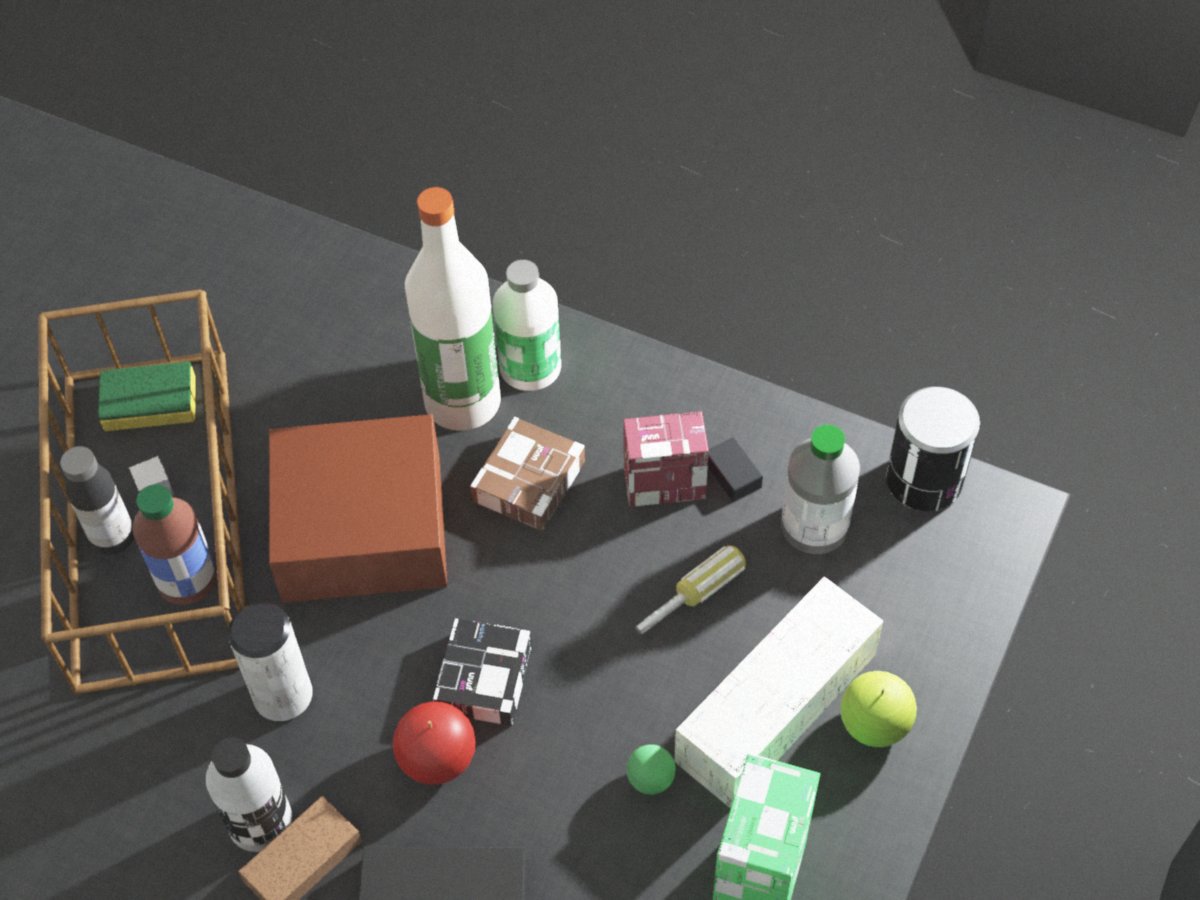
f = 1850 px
estimated depth of the box at (355, 508)	6 feet
the bottle at (527, 328) depth value	6 feet
